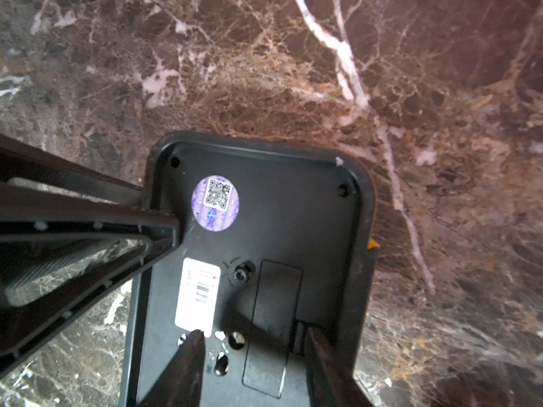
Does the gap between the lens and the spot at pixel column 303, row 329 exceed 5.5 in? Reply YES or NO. NO
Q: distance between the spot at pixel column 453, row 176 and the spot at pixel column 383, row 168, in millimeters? My estimate is 31 mm.
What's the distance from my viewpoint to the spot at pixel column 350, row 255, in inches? It's roughly 3.6 in from the lens.
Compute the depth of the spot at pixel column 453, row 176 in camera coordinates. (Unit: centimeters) Looks like 11.8 cm.
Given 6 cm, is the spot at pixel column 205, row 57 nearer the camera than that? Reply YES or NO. NO
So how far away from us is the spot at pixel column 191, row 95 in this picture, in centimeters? Roughly 14.1 cm.
